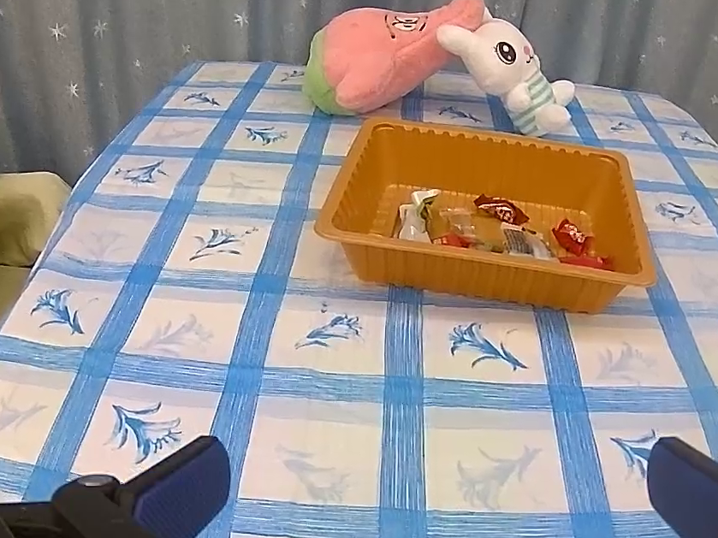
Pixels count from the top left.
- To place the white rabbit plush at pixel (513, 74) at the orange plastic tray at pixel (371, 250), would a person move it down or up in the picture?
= down
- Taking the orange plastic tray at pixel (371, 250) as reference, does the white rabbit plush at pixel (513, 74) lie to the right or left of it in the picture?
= right
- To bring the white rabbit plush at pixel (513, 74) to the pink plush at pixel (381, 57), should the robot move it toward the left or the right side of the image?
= left
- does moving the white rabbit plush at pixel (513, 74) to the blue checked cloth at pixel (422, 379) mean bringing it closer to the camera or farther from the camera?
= closer
